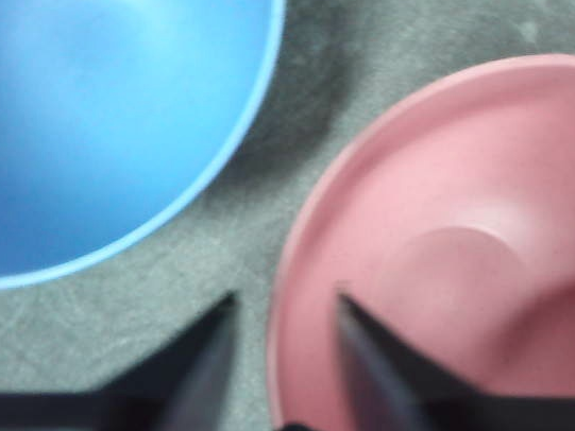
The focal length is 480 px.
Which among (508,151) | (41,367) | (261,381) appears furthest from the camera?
(41,367)

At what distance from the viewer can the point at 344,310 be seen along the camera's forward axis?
0.110 m

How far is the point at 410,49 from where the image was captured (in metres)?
0.198

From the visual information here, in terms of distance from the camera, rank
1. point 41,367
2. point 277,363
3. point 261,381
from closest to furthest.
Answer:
1. point 261,381
2. point 277,363
3. point 41,367

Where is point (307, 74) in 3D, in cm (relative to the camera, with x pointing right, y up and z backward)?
(0.8, 5.8, -19.5)

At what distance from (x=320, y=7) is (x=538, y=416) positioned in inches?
6.98

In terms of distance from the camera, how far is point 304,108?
7.65 inches

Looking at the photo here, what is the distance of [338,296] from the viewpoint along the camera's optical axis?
0.123 metres

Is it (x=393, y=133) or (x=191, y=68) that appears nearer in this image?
(x=393, y=133)

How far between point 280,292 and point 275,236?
7.3 cm

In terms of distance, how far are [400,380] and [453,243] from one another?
125 mm

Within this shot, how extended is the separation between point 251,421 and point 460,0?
0.615 ft

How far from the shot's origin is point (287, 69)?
0.194 meters

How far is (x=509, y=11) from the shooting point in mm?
201

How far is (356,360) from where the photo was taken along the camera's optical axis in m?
0.092

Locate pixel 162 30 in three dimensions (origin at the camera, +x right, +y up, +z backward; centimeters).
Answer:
(-4.8, 7.2, -18.5)

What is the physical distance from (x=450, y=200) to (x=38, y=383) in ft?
0.566

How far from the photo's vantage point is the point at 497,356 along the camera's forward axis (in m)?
0.182

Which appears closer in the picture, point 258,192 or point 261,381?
point 261,381

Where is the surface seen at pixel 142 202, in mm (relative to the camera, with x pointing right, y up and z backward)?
(-41, 4, -138)

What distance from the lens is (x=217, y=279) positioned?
19.1 centimetres

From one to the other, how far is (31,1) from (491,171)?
0.599 ft
